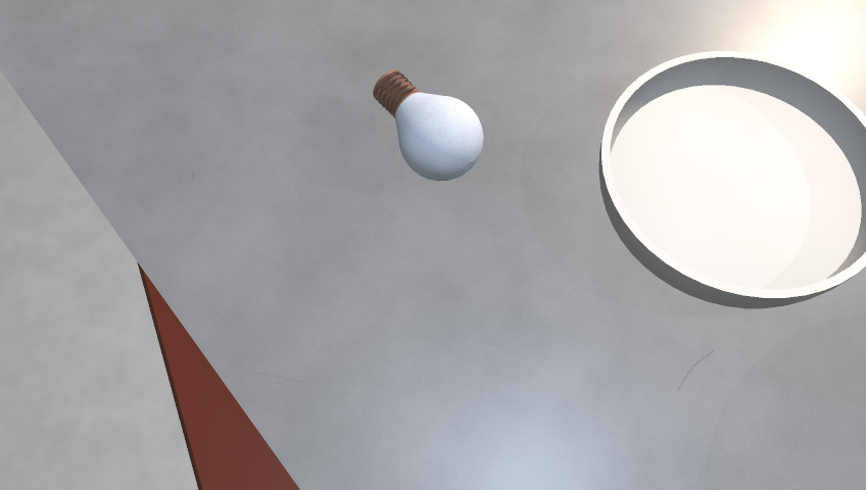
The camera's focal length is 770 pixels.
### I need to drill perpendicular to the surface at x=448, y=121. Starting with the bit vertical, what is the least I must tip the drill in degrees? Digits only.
15

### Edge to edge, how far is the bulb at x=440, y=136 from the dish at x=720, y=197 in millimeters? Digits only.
51

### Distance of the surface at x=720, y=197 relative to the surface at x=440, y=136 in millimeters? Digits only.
128

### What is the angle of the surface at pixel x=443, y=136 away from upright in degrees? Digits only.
59

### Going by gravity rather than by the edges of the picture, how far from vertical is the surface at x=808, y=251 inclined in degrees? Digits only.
90

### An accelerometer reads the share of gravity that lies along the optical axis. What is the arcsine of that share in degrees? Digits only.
64

